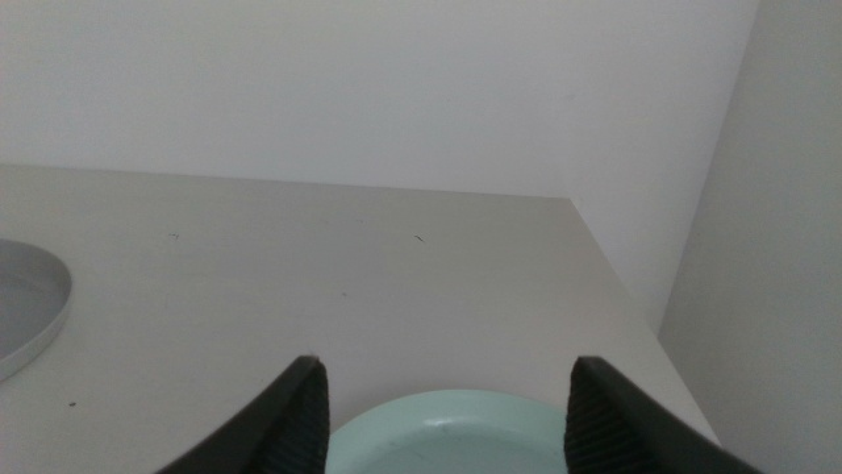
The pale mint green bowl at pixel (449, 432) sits 9 inches from the gripper's fingertips.
